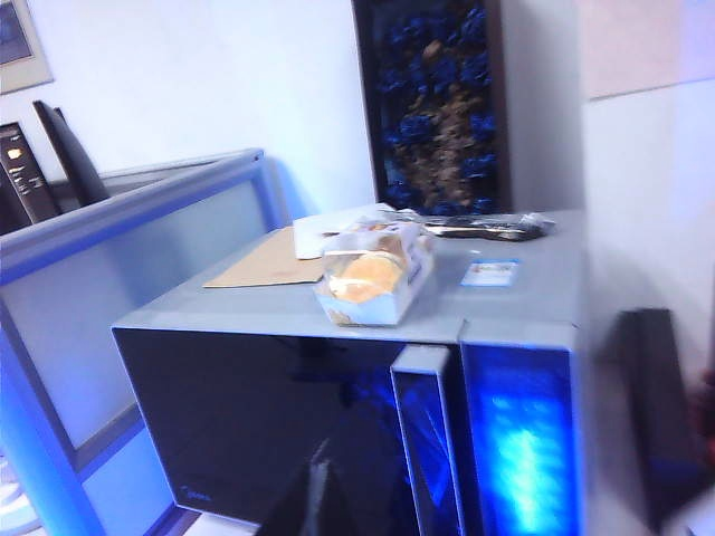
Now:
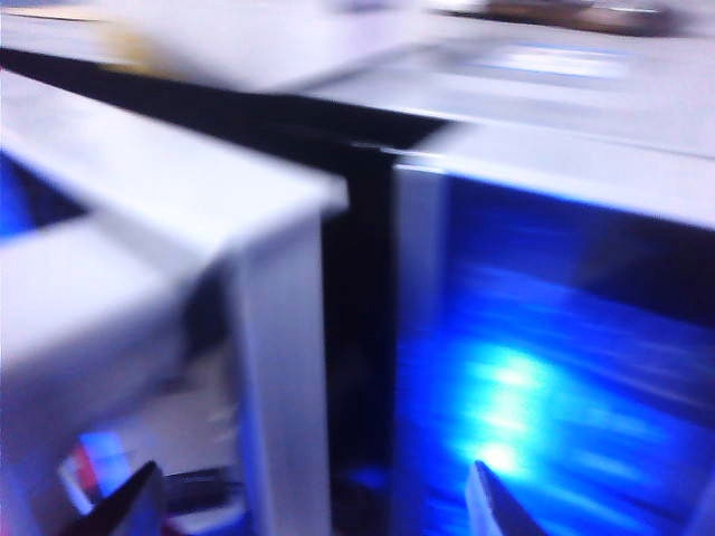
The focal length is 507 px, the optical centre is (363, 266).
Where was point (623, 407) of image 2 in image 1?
[528, 399]
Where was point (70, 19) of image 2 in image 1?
[232, 288]
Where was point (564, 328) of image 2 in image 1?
[504, 380]
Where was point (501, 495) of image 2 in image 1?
on the gripper
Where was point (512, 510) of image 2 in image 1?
on the gripper
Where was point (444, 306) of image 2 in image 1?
[467, 383]
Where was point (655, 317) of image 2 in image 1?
[525, 371]
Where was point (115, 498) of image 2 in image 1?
on the gripper
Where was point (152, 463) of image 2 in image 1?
on the gripper
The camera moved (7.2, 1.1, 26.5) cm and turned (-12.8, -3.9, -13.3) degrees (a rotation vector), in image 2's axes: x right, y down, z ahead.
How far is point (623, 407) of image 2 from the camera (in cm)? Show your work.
Match in image 1: (528, 399)
Lens distortion: small
Corrected for the turn = (528, 399) rotated by (12.8, 3.9, 13.3) degrees = (537, 323)
Disparity in x = 537 - 623 = -86 px
Pixels from centre = 537 - 363 = 174 px
Depth = (focal length * move right - pixels from centre * move ahead) / disparity = (507 * 7.2 - 174 * 26.5) / (-86) = (3650.4 - 4611) / (-86) = -960.6 / (-86) = 11.2 cm
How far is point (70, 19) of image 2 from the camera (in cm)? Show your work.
Match in image 1: (232, 288)
Lens distortion: small
Corrected for the turn = (232, 288) rotated by (12.8, 3.9, 13.3) degrees = (277, 148)
Disparity in x = 277 - 70 = 207 px
Pixels from centre = 277 - 363 = -86 px
Depth = (focal length * move right - pixels from centre * move ahead) / disparity = (507 * 7.2 - (-86) * 26.5) / 207 = (3650.4 - (-2279)) / 207 = 5929.4 / 207 = 28.6 cm
